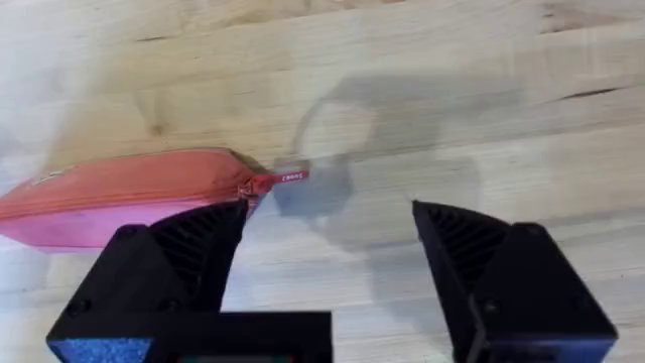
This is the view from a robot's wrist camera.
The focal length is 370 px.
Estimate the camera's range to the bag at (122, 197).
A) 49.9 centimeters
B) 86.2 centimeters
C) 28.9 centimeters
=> C)
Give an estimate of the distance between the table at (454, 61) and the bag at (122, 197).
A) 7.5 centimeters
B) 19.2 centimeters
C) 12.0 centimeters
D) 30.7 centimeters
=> D)
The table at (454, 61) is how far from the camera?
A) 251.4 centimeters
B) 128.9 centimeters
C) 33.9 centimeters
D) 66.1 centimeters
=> C)
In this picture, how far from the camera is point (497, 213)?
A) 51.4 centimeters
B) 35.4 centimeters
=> B)
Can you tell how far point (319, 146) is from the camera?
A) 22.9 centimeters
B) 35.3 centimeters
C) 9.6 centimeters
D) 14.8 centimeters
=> B)
